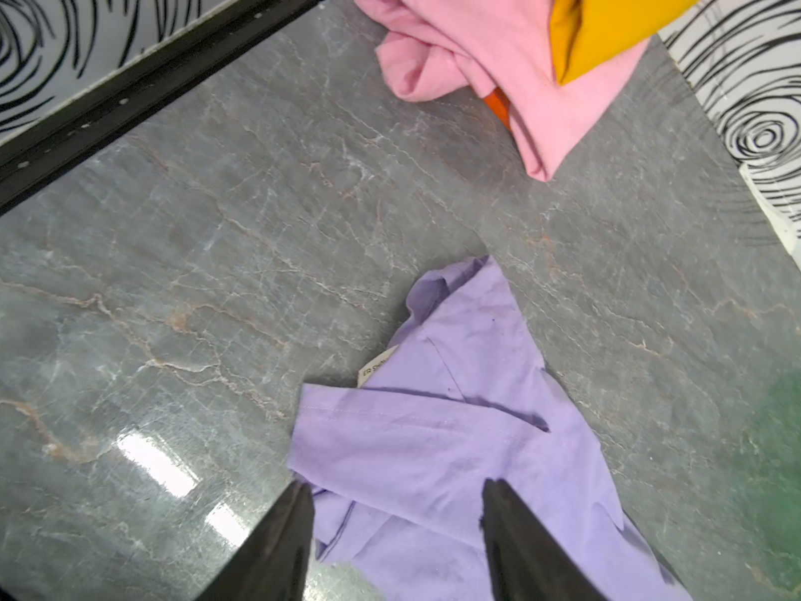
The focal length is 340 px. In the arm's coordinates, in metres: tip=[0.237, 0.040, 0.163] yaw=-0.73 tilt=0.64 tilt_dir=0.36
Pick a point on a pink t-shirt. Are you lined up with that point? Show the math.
Pink t-shirt: pixel (492, 48)
Spot straight below the gripper: (327, 399)
Offset right in the picture ≈ 0.104 m
Offset up in the picture ≈ 0.230 m
Picture right, in the arm's axes = (cos(yaw), sin(yaw)) = (cos(-0.73), sin(-0.73)) = (0.745, -0.667)
Picture up, in the arm's axes = (-sin(yaw), cos(yaw)) = (0.667, 0.745)
Move = offset right * picture right + offset up * picture up = 0.104 * (0.745, -0.667) + 0.230 * (0.667, 0.745) = (0.231, 0.102) m
New position = tip + move = (0.237, 0.040) + (0.231, 0.102) = (0.468, 0.142) m
Length of the move = sqrt(0.231^2 + 0.102^2) = 0.253 m
Lined up (within 0.02 m)? 0.253 >= 0.02, so no
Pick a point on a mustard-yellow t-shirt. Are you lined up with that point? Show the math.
Mustard-yellow t-shirt: pixel (604, 32)
Spot straight below the gripper: (327, 399)
Offset right in the picture ≈ 0.174 m
Offset up in the picture ≈ 0.236 m
Picture right, in the arm's axes = (cos(yaw), sin(yaw)) = (cos(-0.73), sin(-0.73)) = (0.745, -0.667)
Picture up, in the arm's axes = (-sin(yaw), cos(yaw)) = (0.667, 0.745)
Move = offset right * picture right + offset up * picture up = 0.174 * (0.745, -0.667) + 0.236 * (0.667, 0.745) = (0.287, 0.060) m
New position = tip + move = (0.237, 0.040) + (0.287, 0.060) = (0.524, 0.100) m
Length of the move = sqrt(0.287^2 + 0.060^2) = 0.293 m
Lined up (within 0.02 m)? 0.293 >= 0.02, so no
